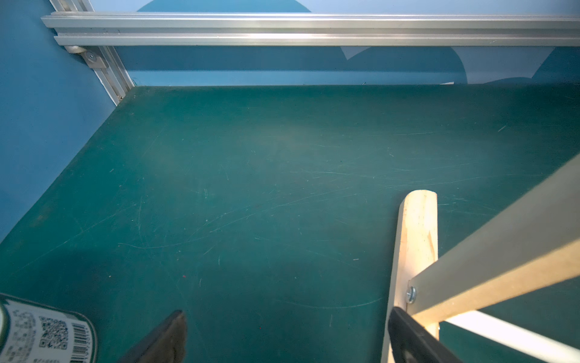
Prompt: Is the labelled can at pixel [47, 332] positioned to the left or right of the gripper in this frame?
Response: left

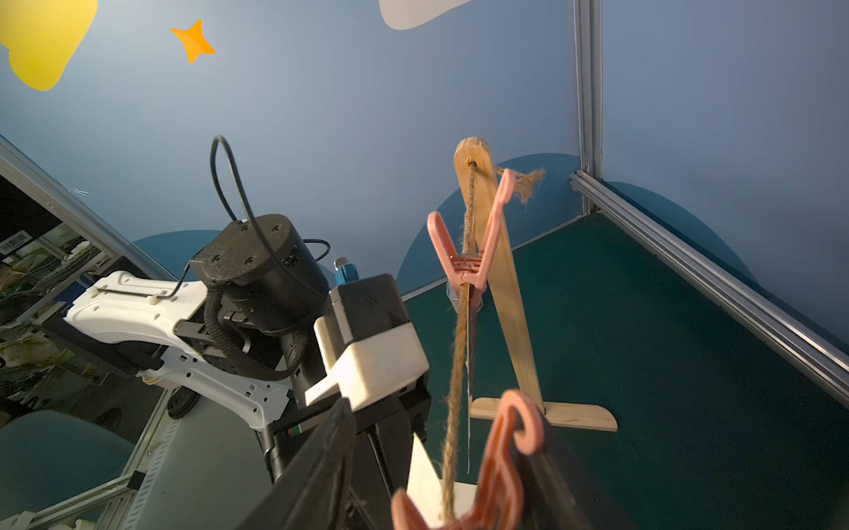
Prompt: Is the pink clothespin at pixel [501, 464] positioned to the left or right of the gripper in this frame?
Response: right

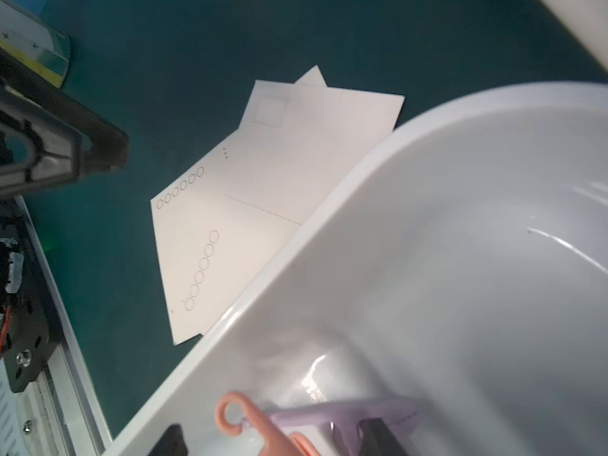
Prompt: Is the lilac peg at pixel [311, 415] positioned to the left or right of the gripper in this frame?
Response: right

